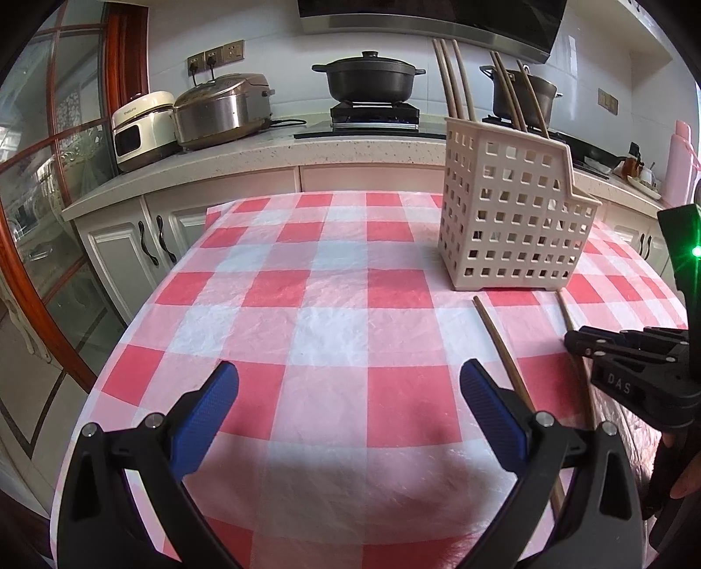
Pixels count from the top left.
the basket near (512, 210) z distance from camera: 179 millimetres
depth at the surface at (222, 240): 338 millimetres
the surface at (277, 300) z distance from camera: 235 millimetres
Euclidean distance the surface at (277, 300) to the basket near (512, 210): 213 millimetres
the surface at (455, 468) vs the surface at (387, 283) nearer camera: the surface at (455, 468)
Distance (the surface at (307, 136), the surface at (222, 240)): 264 millimetres
estimated depth of the surface at (307, 136): 449 millimetres
nearer item, the surface at (231, 81) vs the surface at (215, 161): the surface at (215, 161)
